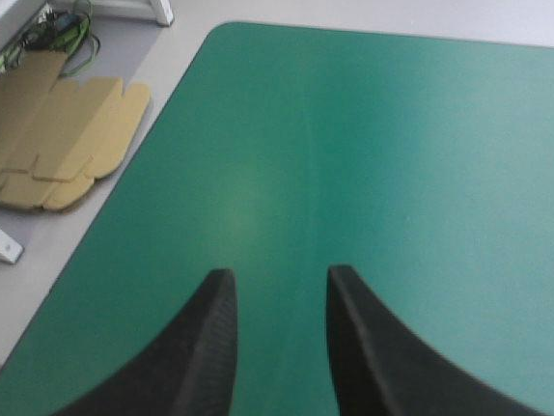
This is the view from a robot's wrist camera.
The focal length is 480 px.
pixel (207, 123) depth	46 centimetres
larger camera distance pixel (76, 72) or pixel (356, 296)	pixel (76, 72)
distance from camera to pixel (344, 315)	9 centimetres
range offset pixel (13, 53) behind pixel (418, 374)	58 centimetres
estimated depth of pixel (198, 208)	40 centimetres
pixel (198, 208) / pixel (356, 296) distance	31 centimetres
